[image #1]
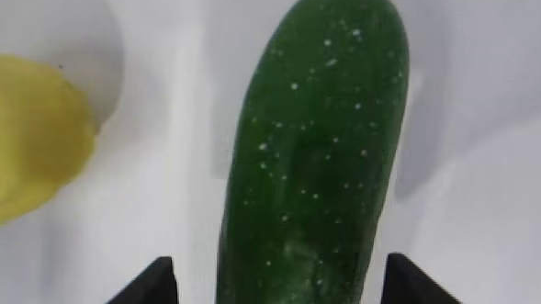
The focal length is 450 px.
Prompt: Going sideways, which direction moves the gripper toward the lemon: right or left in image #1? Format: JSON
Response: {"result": "left"}

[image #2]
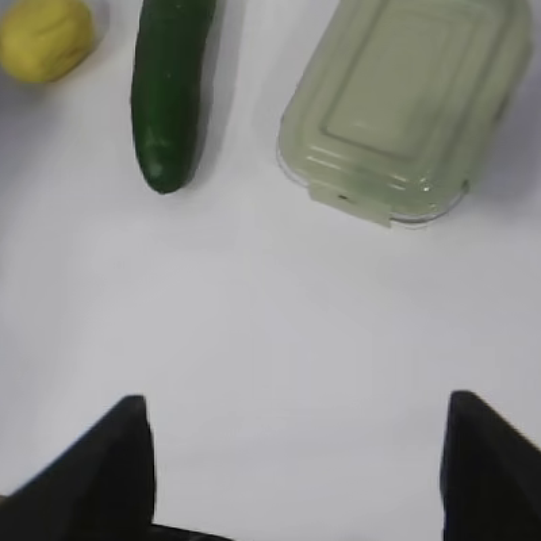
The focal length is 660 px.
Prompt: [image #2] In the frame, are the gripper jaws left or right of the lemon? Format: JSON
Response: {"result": "right"}

